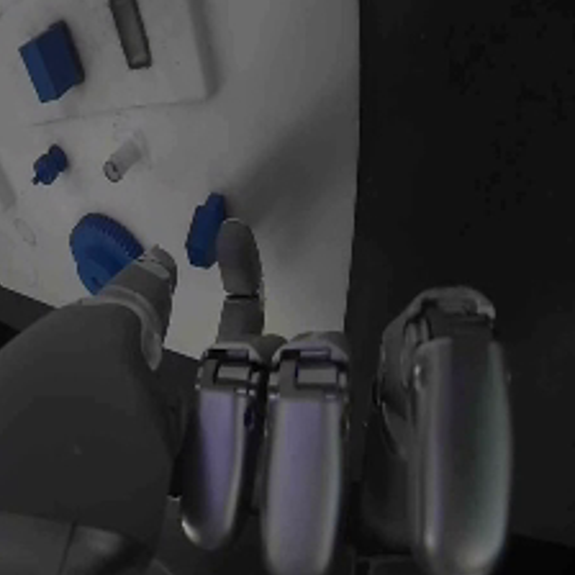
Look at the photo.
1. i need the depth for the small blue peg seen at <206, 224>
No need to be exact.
approximately 15 cm
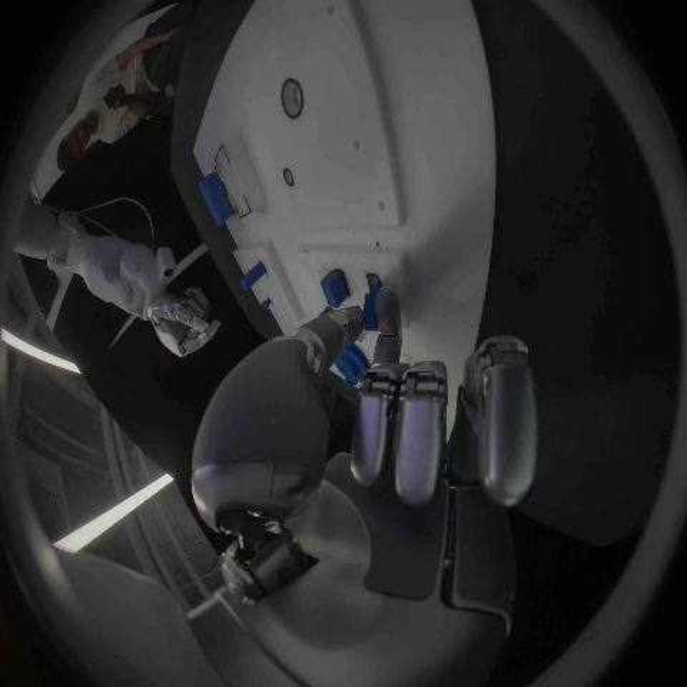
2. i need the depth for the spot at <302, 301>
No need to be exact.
approximately 28 cm
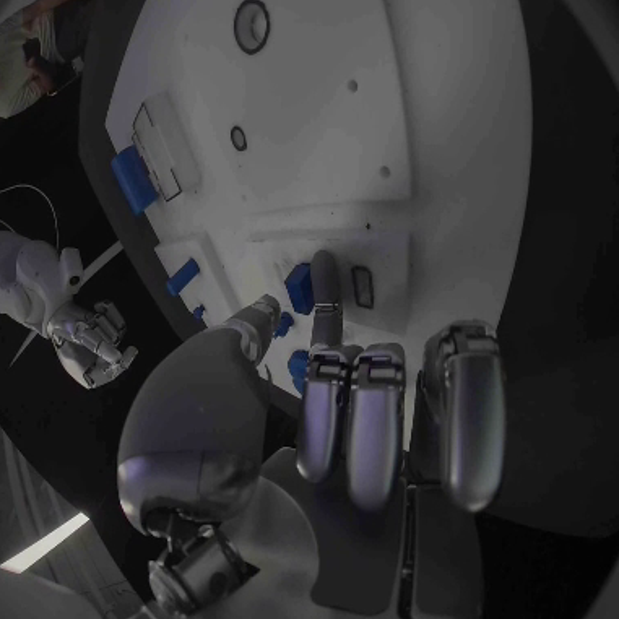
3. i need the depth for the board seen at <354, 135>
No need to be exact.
approximately 8 cm
